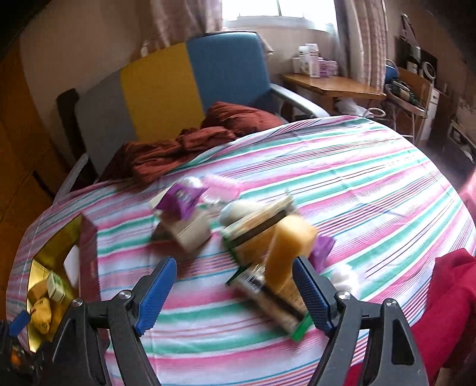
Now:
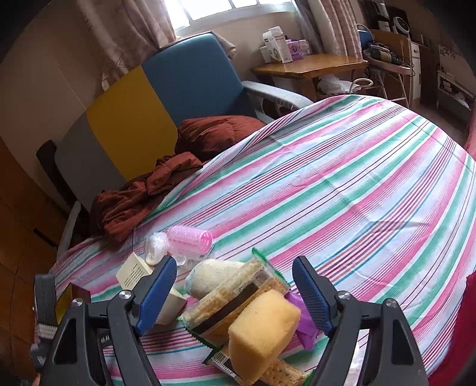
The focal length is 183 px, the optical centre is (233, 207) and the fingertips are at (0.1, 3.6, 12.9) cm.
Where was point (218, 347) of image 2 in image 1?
[245, 266]
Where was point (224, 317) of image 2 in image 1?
[259, 233]
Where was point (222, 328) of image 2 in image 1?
[254, 244]
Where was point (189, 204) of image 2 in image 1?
[220, 164]
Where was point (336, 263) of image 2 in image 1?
[334, 223]
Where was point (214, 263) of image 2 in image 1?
[247, 201]
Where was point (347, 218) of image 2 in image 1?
[345, 197]
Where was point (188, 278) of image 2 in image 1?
[224, 209]
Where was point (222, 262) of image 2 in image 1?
[253, 201]
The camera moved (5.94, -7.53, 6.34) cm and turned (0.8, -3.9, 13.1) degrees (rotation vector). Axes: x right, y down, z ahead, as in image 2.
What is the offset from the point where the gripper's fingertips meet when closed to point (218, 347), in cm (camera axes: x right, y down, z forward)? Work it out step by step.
Match in image 1: (245, 266)
Lens distortion: too large to triangulate
Depth ~ 14.8 cm
Right of the camera ~ -1.5 cm
Down from the camera ~ 14.5 cm
From the fingertips = (right, down, depth) - fingertips = (-1.5, 14.5, 14.8) - (0.1, 3.6, 12.9) = (-1.6, 10.9, 1.9) cm
Would closing now pinch that exact spot? no
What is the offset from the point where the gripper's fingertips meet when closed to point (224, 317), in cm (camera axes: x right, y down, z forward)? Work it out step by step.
Match in image 1: (259, 233)
Lens distortion: too large to triangulate
Depth ~ 14.5 cm
Right of the camera ~ -0.8 cm
Down from the camera ~ 10.1 cm
From the fingertips = (right, down, depth) - fingertips = (-0.8, 10.1, 14.5) - (0.1, 3.6, 12.9) = (-0.9, 6.5, 1.6) cm
Would closing now pinch that exact spot? no
